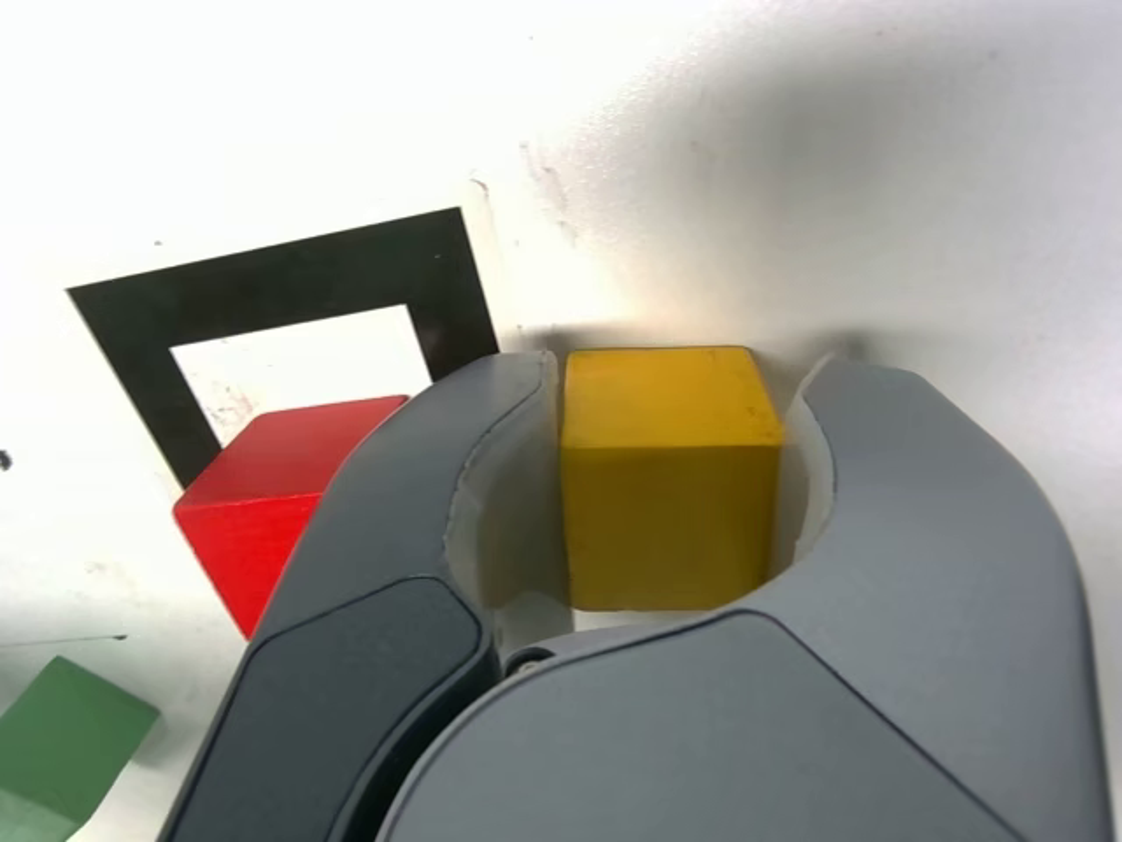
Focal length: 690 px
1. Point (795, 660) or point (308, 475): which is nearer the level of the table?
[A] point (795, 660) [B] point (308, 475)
B
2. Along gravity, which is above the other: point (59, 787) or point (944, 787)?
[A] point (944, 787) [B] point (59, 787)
A
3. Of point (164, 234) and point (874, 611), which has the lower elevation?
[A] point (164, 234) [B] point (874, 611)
A
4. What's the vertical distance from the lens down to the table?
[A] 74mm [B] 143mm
B
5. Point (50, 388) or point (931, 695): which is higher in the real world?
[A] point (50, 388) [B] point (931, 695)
B
